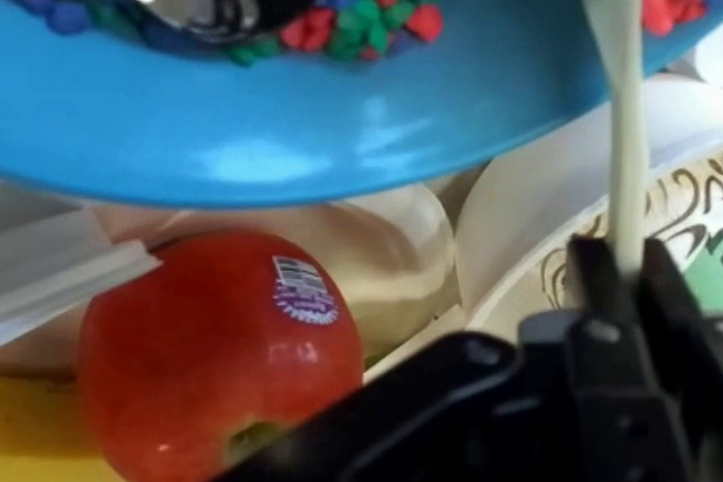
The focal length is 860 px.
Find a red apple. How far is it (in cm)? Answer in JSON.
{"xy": [218, 357], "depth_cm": 21.1}
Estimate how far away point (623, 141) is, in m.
0.148
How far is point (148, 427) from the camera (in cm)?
21.0
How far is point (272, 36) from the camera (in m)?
0.143
